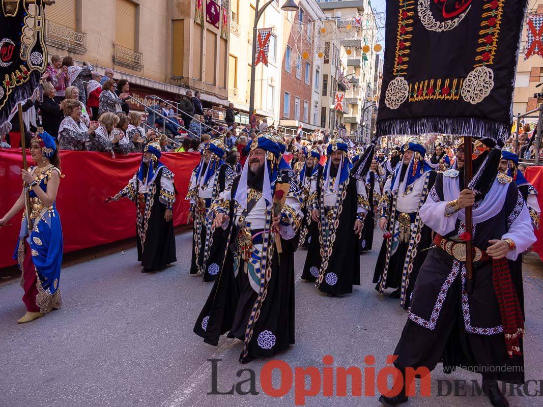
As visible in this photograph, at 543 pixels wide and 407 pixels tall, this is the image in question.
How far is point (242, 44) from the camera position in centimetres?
2428

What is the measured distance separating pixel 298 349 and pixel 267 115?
26.2 meters

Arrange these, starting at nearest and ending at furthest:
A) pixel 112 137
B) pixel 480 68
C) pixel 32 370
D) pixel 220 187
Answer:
1. pixel 480 68
2. pixel 32 370
3. pixel 220 187
4. pixel 112 137

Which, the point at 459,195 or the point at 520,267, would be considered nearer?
the point at 459,195

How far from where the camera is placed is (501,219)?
3.18 metres

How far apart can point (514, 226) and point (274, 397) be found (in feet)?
7.36

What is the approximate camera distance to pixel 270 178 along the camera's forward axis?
4.10 metres

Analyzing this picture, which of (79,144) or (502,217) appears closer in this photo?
(502,217)

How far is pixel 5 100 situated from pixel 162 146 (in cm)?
648

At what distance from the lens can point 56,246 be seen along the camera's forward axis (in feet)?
15.3

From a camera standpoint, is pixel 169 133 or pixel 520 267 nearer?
pixel 520 267

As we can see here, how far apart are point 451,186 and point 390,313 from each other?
2662 mm

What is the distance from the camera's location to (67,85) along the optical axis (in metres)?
9.24

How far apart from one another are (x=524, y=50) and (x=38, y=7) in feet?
55.8

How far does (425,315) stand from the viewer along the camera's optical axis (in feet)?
10.6

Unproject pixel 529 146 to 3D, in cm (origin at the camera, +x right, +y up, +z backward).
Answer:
(800, 178, -1343)

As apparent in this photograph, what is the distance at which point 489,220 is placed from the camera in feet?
10.4

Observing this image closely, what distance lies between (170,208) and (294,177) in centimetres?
291

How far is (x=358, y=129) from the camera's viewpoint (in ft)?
210

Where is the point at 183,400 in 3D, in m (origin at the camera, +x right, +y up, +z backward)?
(-0.68, -1.51, -3.25)

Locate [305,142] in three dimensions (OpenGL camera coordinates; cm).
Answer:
(172, 310, -2158)

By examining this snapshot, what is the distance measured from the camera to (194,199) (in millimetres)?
6961

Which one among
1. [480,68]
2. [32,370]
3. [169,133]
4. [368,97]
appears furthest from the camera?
[368,97]
